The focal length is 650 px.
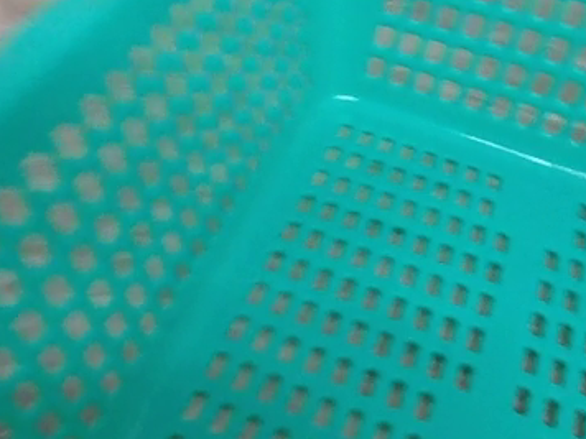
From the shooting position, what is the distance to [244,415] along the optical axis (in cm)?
19.0

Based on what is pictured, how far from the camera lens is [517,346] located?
0.217 meters

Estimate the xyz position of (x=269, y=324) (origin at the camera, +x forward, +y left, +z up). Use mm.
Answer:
(212, 8, -35)

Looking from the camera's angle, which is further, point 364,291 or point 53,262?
point 364,291

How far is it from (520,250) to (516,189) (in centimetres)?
3.2

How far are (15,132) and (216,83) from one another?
0.087 m

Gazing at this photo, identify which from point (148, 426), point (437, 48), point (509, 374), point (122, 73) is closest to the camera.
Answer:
point (122, 73)

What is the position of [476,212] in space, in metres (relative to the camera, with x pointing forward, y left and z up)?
(0.254, -0.069, 0.002)

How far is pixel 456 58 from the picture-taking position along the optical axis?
267mm

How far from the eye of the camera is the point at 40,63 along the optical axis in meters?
0.130

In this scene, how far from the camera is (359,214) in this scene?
24.7 centimetres

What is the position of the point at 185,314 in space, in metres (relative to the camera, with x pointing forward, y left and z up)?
(0.211, 0.036, -0.032)

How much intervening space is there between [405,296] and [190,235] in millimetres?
77

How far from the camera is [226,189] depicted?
228mm

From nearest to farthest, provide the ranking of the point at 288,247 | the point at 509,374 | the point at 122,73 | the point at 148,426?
the point at 122,73 < the point at 148,426 < the point at 509,374 < the point at 288,247

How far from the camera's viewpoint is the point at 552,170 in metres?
0.273

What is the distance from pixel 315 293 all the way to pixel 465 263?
5.8 centimetres

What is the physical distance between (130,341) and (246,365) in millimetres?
38

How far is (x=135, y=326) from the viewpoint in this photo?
0.190 metres

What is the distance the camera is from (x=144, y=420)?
186mm

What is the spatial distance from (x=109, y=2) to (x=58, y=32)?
0.60 inches

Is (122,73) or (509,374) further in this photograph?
(509,374)
